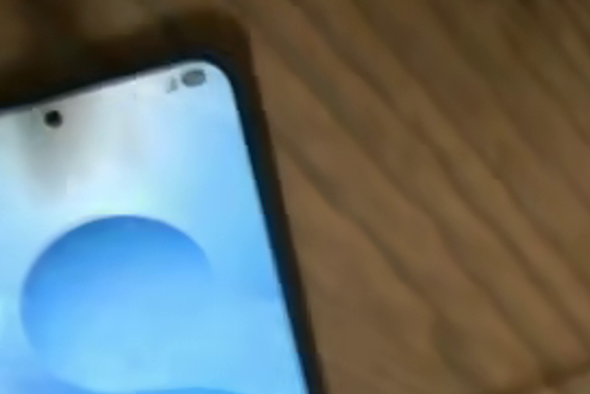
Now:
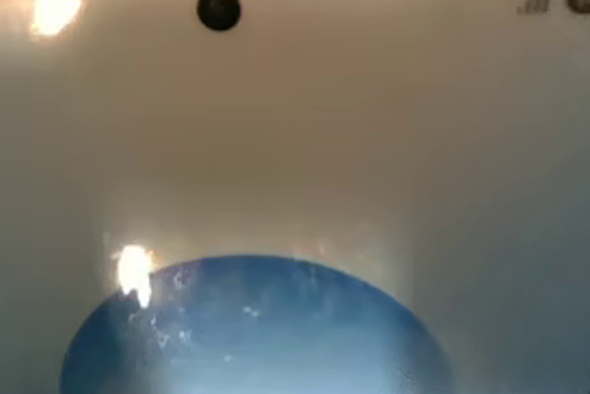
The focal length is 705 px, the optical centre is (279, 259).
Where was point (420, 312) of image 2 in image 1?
[179, 229]
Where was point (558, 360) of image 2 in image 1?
[251, 247]
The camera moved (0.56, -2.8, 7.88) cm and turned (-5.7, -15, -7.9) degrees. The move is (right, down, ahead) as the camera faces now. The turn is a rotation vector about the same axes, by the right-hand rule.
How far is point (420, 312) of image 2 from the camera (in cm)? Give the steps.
In image 1: (179, 229)
Lens distortion: small
With the camera's turn undone = (179, 229) rotated by (5.7, 15, 7.9) degrees = (374, 157)
Disparity in y = 157 - 312 = -155 px
Pixels from centre = 157 - 259 = -102 px
Depth = (focal length * move down - pixels from centre * move ahead) / disparity = (705 * (-2.8) - (-102) * 7.88) / (-155) = (-1974 - (-803.76)) / (-155) = -1170.24 / (-155) = 7.5 cm
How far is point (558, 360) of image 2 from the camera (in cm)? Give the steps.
In image 1: (251, 247)
Lens distortion: small
With the camera's turn undone = (251, 247) rotated by (5.7, 15, 7.9) degrees = (445, 184)
Disparity in y = 184 - 360 = -176 px
Pixels from centre = 184 - 259 = -75 px
Depth = (focal length * move down - pixels from centre * move ahead) / disparity = (705 * (-2.8) - (-75) * 7.88) / (-176) = (-1974 - (-591)) / (-176) = -1383 / (-176) = 7.9 cm
